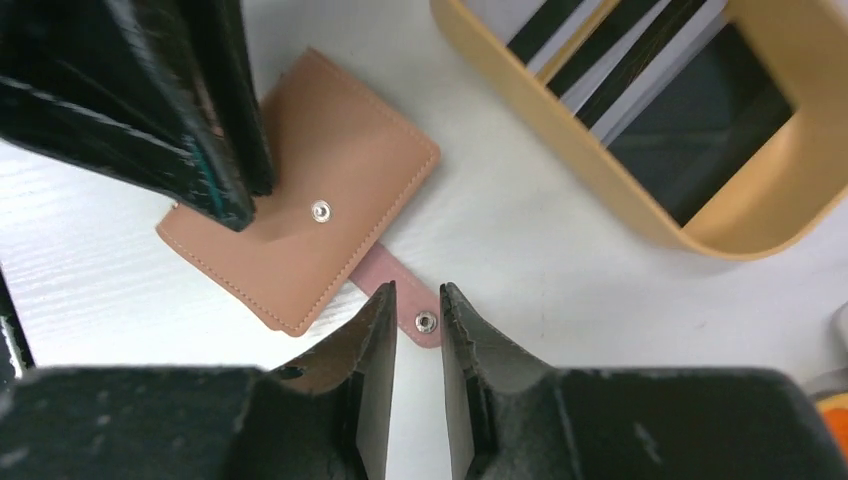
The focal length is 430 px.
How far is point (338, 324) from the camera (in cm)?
20.3
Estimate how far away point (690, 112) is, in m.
0.19
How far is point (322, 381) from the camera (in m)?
0.07
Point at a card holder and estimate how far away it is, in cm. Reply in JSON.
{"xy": [354, 157], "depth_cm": 18.2}
